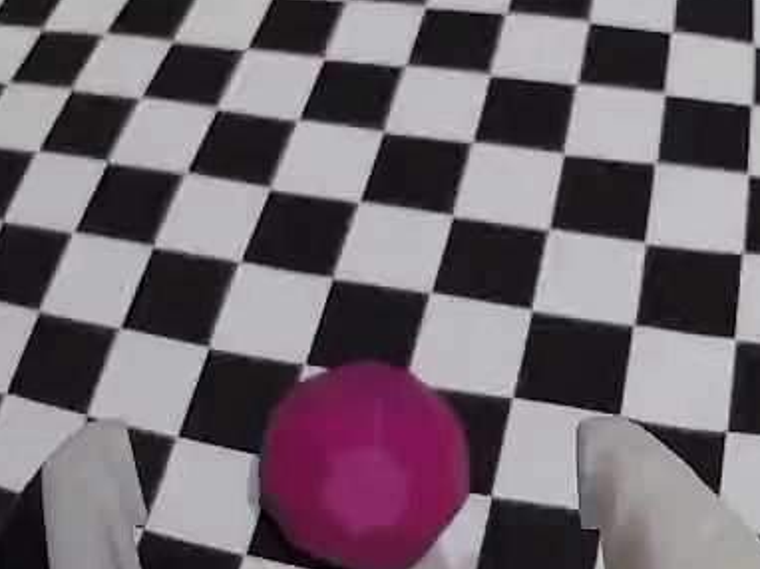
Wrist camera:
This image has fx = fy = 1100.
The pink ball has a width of 0.033 meters.
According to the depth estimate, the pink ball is 0.160 meters from the camera.
